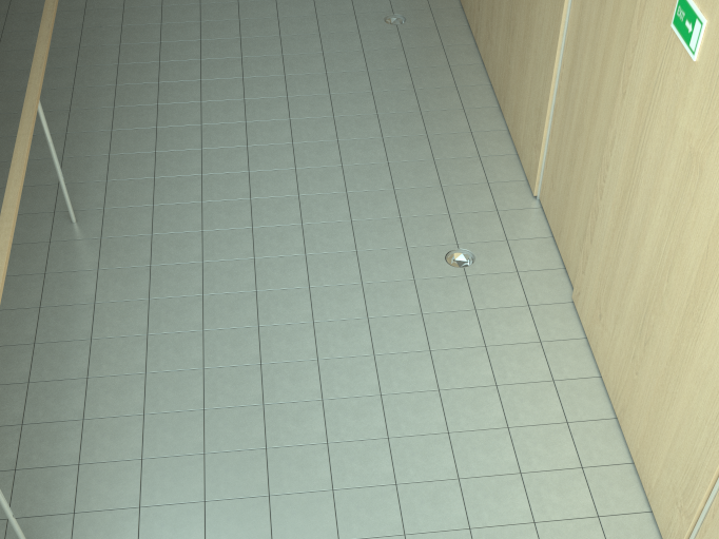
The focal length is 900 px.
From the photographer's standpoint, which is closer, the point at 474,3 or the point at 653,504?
the point at 653,504

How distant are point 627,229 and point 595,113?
0.86 meters

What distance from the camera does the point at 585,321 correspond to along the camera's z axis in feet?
17.5

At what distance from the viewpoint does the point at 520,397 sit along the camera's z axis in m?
4.94

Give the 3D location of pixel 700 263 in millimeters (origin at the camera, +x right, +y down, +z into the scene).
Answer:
(1397, -21, 3848)

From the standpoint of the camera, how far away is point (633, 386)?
4570 millimetres

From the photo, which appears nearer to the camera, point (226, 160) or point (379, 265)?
point (379, 265)

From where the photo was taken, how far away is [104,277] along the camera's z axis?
5812 millimetres

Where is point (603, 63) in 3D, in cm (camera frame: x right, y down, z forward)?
(126, -100, 515)

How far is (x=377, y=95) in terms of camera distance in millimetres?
7531

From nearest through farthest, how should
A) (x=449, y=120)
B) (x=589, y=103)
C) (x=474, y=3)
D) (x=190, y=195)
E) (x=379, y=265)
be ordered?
(x=589, y=103) → (x=379, y=265) → (x=190, y=195) → (x=449, y=120) → (x=474, y=3)

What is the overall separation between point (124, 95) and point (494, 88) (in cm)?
279

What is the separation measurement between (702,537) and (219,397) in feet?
8.58

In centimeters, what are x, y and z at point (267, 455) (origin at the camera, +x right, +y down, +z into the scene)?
(-48, 93, 462)

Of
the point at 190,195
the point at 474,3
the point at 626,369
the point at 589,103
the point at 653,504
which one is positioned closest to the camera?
the point at 653,504

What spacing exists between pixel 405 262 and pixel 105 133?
8.53ft

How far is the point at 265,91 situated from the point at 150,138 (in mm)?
1020

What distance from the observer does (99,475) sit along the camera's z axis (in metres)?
4.53

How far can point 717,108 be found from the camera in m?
3.76

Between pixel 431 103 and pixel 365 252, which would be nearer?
pixel 365 252

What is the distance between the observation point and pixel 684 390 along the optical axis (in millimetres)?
3953

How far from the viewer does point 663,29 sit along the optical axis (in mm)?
4305

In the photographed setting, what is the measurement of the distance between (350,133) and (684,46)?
3344 mm
